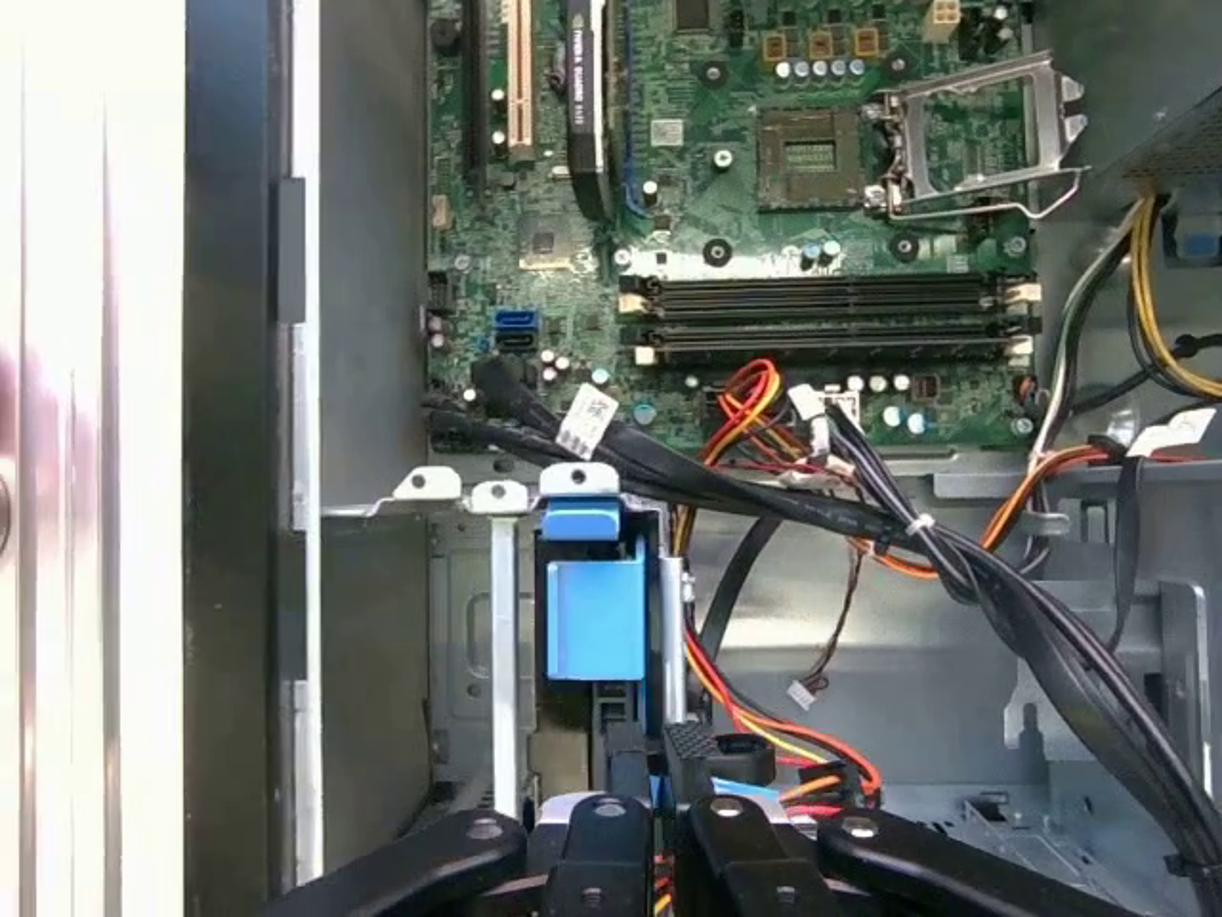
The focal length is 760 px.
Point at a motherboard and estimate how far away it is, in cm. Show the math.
Position in the image: (669, 201)
Edge pixels: (430, 226), (1030, 226)
Apparent size = 1030 − 430 = 600 px
Real size ≈ 24.1 cm
Depth = focal length × real size / apparent size = 760 × 24.1 / 600 = 30.5 cm
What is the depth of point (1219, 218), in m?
0.30
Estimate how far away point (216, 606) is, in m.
0.15
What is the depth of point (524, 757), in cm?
17.3
